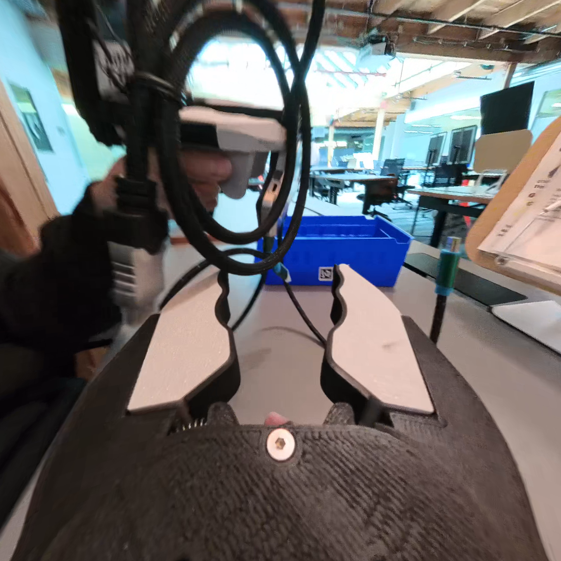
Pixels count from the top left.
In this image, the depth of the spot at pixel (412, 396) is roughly 6.3 centimeters.
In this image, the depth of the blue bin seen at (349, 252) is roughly 43.4 centimeters.
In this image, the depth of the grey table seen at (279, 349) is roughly 31.9 centimeters.
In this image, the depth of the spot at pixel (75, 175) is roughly 403.3 centimeters.
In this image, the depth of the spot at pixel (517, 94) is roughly 130.5 centimeters.
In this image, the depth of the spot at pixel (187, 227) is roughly 9.6 centimeters.
